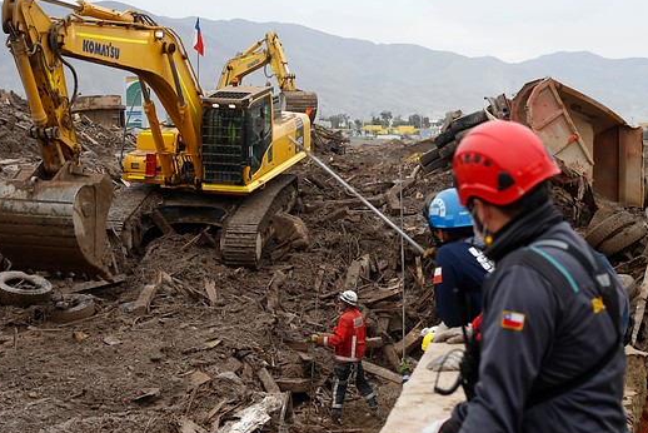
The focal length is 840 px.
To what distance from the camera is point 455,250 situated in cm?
458

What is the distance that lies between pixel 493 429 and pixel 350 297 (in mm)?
7002

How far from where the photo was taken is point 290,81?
22.7 meters

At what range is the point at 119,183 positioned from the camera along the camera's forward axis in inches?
706

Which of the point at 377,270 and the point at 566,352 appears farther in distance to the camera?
the point at 377,270

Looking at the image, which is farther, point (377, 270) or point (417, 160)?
point (417, 160)

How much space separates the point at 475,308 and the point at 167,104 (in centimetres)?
922

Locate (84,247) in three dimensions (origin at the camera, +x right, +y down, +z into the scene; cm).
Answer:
(-297, 38, 1035)

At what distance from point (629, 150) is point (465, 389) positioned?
11.8 metres

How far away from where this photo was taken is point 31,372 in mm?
8514

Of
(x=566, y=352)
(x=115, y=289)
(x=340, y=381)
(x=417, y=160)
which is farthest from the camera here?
(x=417, y=160)

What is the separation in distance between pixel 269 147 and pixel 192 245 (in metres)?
2.24

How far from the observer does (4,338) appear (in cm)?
983

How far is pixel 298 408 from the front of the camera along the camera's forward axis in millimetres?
9228

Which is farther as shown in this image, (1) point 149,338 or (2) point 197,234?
(2) point 197,234

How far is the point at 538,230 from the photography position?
8.42ft

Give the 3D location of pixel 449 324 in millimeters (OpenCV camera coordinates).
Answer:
(700, 603, 4688)

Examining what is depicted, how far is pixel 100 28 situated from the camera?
11317 mm

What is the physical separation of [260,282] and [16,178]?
3917mm

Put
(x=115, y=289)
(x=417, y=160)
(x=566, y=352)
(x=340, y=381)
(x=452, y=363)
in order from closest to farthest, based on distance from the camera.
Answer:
(x=566, y=352) → (x=452, y=363) → (x=340, y=381) → (x=115, y=289) → (x=417, y=160)

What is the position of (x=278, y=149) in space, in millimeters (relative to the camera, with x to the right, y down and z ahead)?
(-814, -1191, 14964)

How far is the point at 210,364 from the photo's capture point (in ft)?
29.3

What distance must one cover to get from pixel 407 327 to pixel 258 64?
11.2 metres
